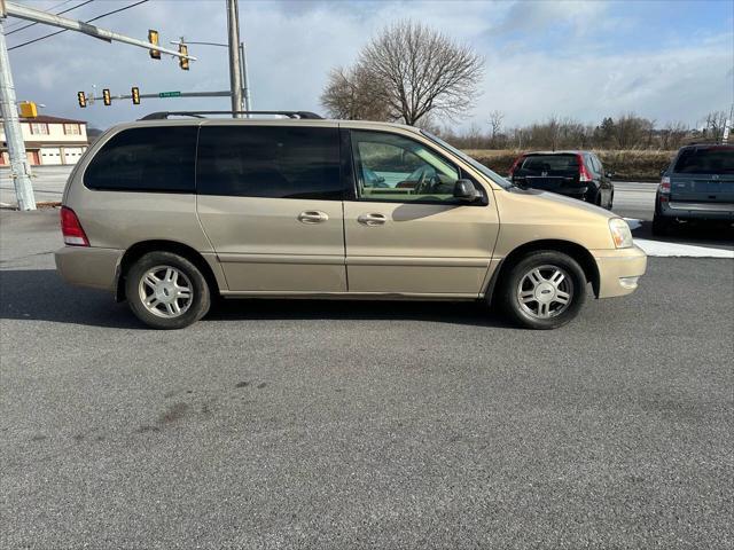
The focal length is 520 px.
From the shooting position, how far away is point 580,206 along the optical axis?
15.3ft

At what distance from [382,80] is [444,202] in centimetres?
3983

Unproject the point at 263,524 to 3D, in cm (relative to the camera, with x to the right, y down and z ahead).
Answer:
(-46, 110, 230)

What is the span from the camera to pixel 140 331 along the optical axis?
4766 millimetres

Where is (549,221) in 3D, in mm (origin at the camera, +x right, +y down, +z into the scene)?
(1570, -458, 4457)

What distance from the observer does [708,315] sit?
5094 mm

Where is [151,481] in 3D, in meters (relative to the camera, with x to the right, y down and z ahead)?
(-1.07, 1.03, 2.59)

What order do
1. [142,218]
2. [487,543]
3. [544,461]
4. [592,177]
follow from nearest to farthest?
[487,543] < [544,461] < [142,218] < [592,177]

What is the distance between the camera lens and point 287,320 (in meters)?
5.01

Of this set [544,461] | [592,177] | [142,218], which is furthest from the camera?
[592,177]

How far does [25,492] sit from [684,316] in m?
5.42

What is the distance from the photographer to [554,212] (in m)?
4.50

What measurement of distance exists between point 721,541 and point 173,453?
2627 mm

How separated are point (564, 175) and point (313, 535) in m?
10.1

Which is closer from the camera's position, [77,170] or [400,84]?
[77,170]

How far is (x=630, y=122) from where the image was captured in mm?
38500

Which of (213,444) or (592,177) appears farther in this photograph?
(592,177)

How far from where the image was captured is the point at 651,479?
8.48 ft

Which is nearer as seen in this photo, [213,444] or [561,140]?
[213,444]

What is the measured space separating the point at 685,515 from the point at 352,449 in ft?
5.24

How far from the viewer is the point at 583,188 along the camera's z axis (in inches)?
420

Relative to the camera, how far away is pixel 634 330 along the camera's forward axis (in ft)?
15.3

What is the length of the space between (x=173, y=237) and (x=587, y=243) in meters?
3.61
